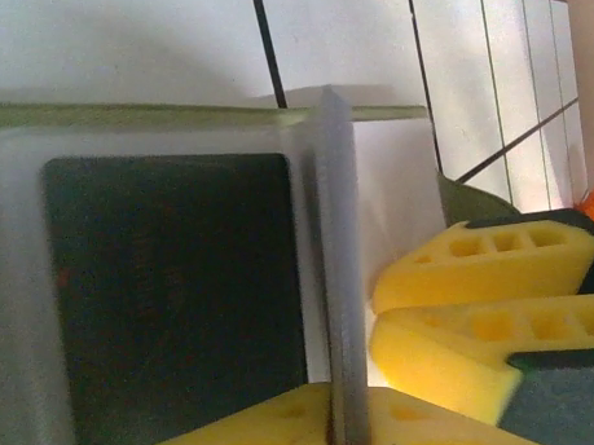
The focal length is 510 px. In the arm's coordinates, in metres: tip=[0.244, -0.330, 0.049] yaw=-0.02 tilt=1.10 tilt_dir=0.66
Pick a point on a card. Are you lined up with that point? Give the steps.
Card: pixel (175, 300)
Going straight down, the gripper lands at: (216, 391)
Offset right in the image ≈ -0.011 m
Offset up in the image ≈ 0.020 m
Image right, in the arm's axes = (cos(yaw), sin(yaw)) = (cos(-0.02), sin(-0.02)) = (1.000, -0.020)
Image up, in the arm's axes = (-sin(yaw), cos(yaw)) = (0.020, 1.000)
Move = offset right × image right + offset up × image up = -0.011 × (1.000, -0.020) + 0.020 × (0.020, 1.000) = (-0.011, 0.020) m
Target = tip + move = (0.244, -0.330) + (-0.011, 0.020) = (0.233, -0.310) m
Length of the move = √((-0.011)² + 0.020²) = 0.023 m
Lined up (within 0.02 m)? 0.023 ≥ 0.02, so no
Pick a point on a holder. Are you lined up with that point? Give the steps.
Holder: pixel (394, 170)
Going straight down, the gripper lands at: (216, 391)
Offset right in the image ≈ 0.088 m
Offset up in the image ≈ 0.068 m
Image right, in the arm's axes = (cos(yaw), sin(yaw)) = (cos(-0.02), sin(-0.02)) = (1.000, -0.020)
Image up, in the arm's axes = (-sin(yaw), cos(yaw)) = (0.020, 1.000)
Move = offset right × image right + offset up × image up = 0.088 × (1.000, -0.020) + 0.068 × (0.020, 1.000) = (0.089, 0.066) m
Target = tip + move = (0.244, -0.330) + (0.089, 0.066) = (0.333, -0.264) m
Length of the move = √(0.089² + 0.066²) = 0.111 m
Lined up (within 0.02 m)? 0.111 ≥ 0.02, so no
